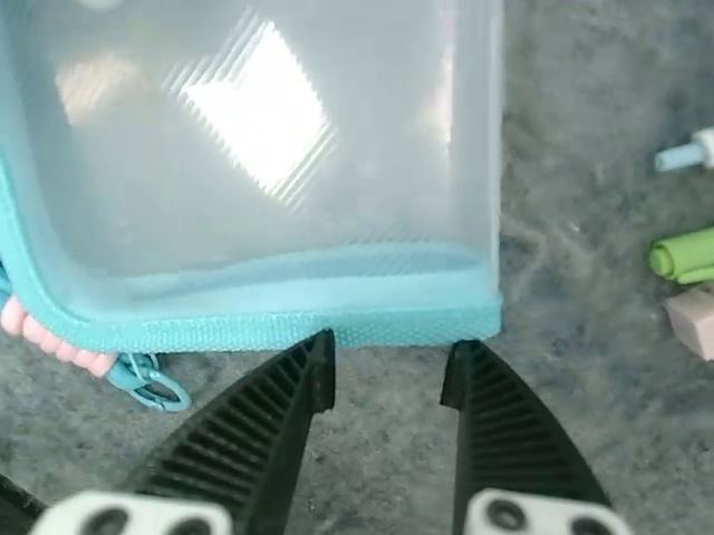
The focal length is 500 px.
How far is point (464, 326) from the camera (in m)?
0.131
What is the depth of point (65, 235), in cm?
13.8
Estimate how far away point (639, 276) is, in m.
0.150
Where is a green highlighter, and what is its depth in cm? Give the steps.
Location: (683, 259)
Edge pixels: (681, 235), (681, 283)
Size in pixels = 283 - 235 = 48 px
Physical size: about 1.3 cm
Depth = focal length * physical size / size in pixels = 500 * 1.3 / 48 = 13.5 cm
